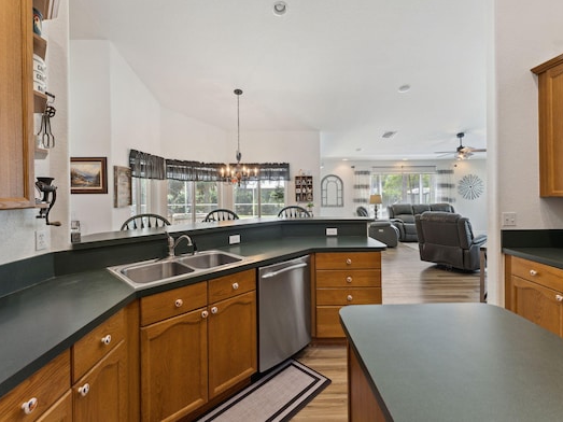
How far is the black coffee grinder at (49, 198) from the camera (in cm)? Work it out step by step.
Endpoints: (44, 176), (49, 225)
Actual size: about 23.8 cm
Size in the image = sqrt((49 - 44)^2 + (225 - 176)^2) = 49 px
Focal length: about 280 px
Depth = focal length * actual size / size in the image = 280 * 23.8 / 49 = 136.0 cm
